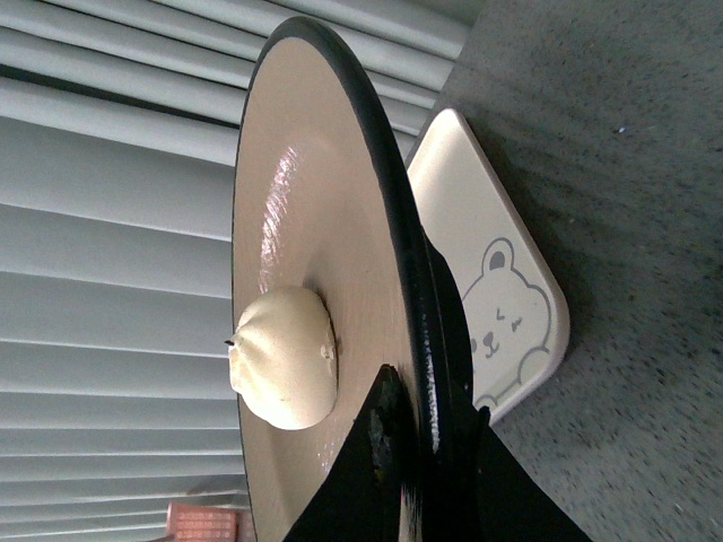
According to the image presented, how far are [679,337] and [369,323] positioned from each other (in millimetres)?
139

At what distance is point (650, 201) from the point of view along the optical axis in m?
0.209

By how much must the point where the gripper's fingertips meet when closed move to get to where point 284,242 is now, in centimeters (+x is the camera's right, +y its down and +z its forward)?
(-4.4, -3.9, 11.2)

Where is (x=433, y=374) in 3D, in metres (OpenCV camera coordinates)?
(0.011, 0.015, 0.070)

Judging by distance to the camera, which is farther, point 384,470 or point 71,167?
point 71,167

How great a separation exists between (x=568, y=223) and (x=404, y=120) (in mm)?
269

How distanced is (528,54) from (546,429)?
25.4 centimetres

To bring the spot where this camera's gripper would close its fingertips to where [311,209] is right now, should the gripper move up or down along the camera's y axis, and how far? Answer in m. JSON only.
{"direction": "up", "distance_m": 0.049}

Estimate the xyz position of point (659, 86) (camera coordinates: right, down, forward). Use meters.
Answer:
(0.143, -0.092, 0.215)

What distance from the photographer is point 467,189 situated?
0.359m

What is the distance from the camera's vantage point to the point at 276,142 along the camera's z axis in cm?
18.8

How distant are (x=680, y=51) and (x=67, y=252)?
0.584 metres

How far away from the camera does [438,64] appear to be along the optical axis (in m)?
0.433

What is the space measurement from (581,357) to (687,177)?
0.317 feet

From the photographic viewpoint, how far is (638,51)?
0.752 ft

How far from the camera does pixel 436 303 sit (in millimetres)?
72

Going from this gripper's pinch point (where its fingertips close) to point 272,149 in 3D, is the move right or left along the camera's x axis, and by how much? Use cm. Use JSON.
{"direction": "left", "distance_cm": 4.6}

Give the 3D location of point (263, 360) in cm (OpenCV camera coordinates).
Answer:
(-3.5, 3.0, 16.1)

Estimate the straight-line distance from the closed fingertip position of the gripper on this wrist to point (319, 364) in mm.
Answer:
67

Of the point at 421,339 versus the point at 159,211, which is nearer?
the point at 421,339

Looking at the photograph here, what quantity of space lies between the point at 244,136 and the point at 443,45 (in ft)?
0.953

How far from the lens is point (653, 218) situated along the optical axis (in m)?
0.206

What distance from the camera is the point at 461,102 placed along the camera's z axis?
404 mm

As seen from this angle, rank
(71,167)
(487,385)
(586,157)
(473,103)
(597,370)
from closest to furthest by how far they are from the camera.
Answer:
(597,370), (586,157), (487,385), (473,103), (71,167)

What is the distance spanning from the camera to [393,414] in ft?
0.258

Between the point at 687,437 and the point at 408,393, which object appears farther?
the point at 687,437

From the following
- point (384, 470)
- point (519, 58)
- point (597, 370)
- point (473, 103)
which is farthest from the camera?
point (473, 103)
